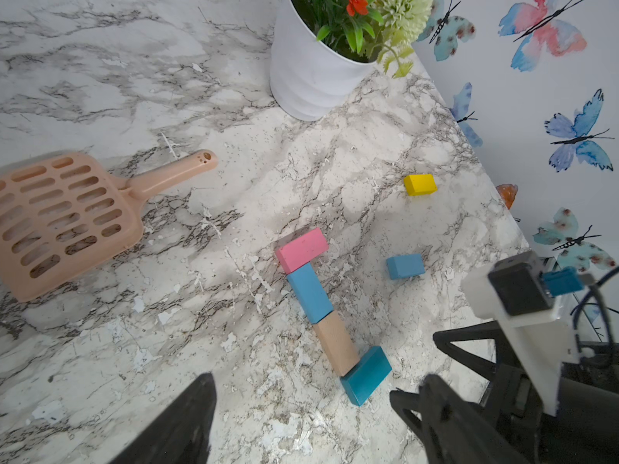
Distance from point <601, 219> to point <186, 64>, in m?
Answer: 0.811 m
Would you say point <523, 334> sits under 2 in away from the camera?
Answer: no
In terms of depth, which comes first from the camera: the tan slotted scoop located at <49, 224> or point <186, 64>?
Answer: the tan slotted scoop located at <49, 224>
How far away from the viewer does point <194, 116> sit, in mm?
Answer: 310 mm
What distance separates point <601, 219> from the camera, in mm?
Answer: 531 mm
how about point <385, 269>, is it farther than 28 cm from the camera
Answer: yes
